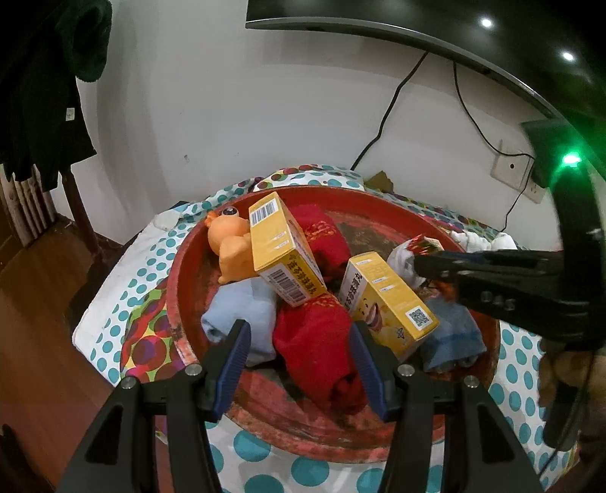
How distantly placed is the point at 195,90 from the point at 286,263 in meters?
0.501

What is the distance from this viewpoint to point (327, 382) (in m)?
0.097

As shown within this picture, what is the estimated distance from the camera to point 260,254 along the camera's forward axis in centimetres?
13.5

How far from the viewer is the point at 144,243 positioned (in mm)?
428

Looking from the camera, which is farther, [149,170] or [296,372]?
[149,170]

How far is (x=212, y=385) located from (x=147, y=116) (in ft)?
2.226

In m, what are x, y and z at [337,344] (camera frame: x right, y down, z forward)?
(0.020, 0.043, 0.114)

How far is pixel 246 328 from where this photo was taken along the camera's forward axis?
0.108 meters

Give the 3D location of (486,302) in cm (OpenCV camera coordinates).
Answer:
(10.7, 2.3, 10.0)

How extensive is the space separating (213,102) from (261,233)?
1.404 feet

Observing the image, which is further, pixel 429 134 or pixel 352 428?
pixel 429 134

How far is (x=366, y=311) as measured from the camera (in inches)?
6.30

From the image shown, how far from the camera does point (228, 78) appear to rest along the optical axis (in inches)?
13.58

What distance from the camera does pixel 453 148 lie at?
311 mm

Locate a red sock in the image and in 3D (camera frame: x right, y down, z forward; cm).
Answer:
(314,341), at (0.8, 4.3, 11.9)

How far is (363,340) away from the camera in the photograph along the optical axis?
0.313 ft

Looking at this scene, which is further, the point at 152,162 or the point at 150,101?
the point at 152,162

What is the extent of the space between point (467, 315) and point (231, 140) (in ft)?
1.649
